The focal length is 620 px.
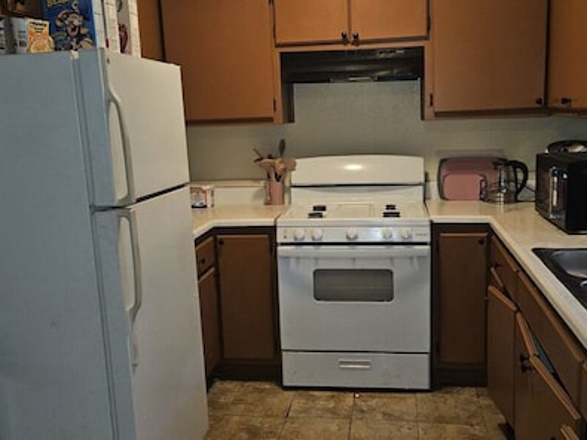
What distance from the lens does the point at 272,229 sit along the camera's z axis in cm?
298

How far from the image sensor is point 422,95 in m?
3.17

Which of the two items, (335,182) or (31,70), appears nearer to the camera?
(31,70)

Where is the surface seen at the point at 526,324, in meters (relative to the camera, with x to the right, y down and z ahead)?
(0.78, 0.35, 2.05)

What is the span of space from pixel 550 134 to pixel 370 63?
3.55 ft

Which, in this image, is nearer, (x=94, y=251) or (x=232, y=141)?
(x=94, y=251)

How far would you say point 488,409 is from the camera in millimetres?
2833

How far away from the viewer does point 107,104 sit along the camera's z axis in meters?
1.65

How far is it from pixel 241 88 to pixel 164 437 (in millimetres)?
1816

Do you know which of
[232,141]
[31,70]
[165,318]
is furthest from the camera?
[232,141]

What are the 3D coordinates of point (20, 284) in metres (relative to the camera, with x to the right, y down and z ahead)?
(-0.78, 0.19, 1.76)

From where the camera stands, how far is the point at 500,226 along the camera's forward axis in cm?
258

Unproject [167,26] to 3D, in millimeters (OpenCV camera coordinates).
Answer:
(-660, -1013, 3215)

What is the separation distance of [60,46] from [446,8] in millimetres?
1860

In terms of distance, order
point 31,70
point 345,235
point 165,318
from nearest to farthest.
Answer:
point 31,70 → point 165,318 → point 345,235

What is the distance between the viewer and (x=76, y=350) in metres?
1.78

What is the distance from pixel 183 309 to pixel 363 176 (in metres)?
1.44

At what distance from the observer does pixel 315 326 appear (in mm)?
2994

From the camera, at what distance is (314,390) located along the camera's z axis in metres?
3.09

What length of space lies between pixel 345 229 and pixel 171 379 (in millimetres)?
1116

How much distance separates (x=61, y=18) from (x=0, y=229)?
28.3 inches

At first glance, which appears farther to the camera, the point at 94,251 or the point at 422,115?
the point at 422,115

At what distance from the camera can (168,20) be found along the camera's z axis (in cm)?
321
